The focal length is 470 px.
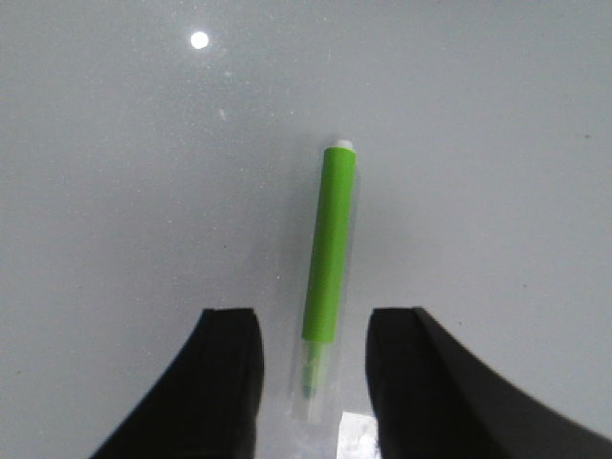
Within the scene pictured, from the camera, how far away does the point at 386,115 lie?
0.242 m

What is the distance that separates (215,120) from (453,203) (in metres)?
0.127

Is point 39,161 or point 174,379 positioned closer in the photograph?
point 174,379

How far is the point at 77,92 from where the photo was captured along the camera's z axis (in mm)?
245

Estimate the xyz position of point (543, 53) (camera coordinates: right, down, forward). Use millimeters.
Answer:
(125, -86, 246)

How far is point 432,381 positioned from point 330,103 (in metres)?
0.179

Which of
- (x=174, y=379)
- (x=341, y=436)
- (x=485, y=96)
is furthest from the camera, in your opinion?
(x=485, y=96)

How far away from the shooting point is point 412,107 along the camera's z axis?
0.796 ft

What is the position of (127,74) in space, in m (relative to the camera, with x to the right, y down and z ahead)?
(-0.091, -0.075, 0.246)

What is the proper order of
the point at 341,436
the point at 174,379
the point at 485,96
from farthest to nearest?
the point at 485,96, the point at 341,436, the point at 174,379

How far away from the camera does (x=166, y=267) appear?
23.2 cm

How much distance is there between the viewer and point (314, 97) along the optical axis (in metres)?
0.244

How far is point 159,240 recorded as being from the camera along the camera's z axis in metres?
0.234

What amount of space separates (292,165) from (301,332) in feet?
0.271

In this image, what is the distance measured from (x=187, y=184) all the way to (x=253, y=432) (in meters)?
0.163

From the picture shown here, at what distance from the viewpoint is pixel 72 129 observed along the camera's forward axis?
0.242 metres

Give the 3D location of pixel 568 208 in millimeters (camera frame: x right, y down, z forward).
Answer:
(131, -5, 234)

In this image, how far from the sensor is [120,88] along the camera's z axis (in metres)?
0.245

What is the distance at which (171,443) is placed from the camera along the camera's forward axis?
0.234ft

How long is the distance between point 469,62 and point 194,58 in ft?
0.469

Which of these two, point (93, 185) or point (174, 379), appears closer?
point (174, 379)

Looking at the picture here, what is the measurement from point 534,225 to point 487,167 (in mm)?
36

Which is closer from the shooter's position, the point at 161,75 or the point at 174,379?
the point at 174,379
